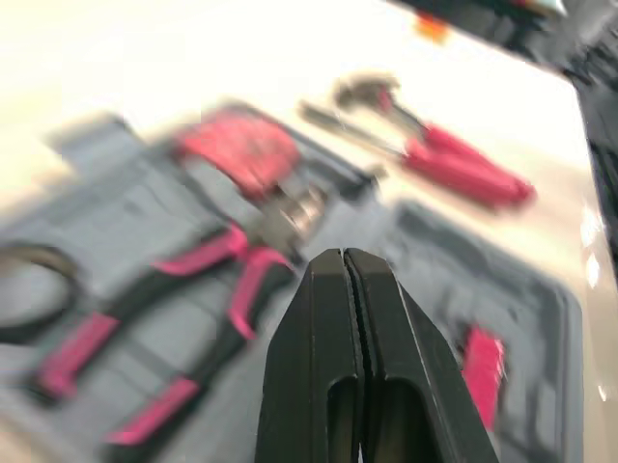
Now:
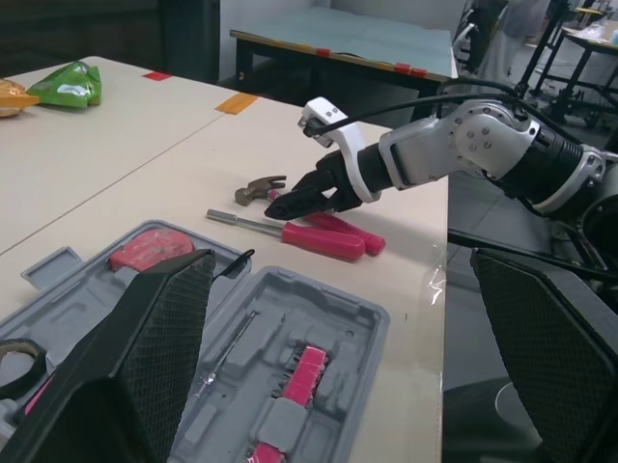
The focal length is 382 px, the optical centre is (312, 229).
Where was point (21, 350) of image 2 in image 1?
[50, 265]
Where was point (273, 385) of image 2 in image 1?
hidden
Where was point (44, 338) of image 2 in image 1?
[85, 251]
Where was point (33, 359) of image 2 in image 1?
[67, 283]
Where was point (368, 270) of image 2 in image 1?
[516, 224]
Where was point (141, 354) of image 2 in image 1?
on the gripper
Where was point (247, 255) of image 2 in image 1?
[372, 178]
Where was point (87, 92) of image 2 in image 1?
out of view
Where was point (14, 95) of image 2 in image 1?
out of view
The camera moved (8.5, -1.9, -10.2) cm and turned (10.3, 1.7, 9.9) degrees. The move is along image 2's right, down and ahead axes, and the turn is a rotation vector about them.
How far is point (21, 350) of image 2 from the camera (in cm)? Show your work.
Match in image 1: (50, 265)
Lens distortion: too large to triangulate
Estimated depth ≈ 24.4 cm
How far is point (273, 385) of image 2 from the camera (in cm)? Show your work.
Match in image 1: hidden, so can't triangulate
Estimated depth ≈ 25.4 cm
